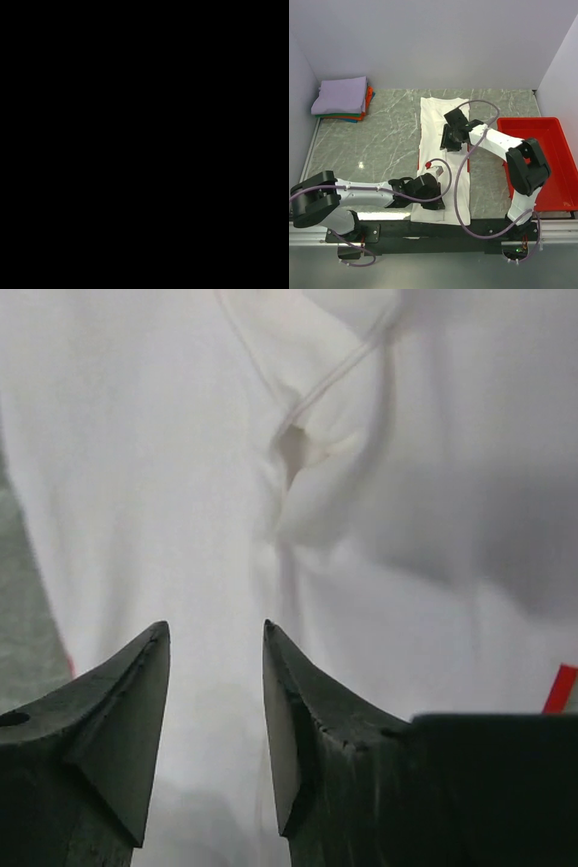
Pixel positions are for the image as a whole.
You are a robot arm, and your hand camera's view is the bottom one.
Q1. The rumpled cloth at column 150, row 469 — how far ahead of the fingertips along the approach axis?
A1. 0.081 m

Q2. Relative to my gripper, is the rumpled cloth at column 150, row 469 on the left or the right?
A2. left

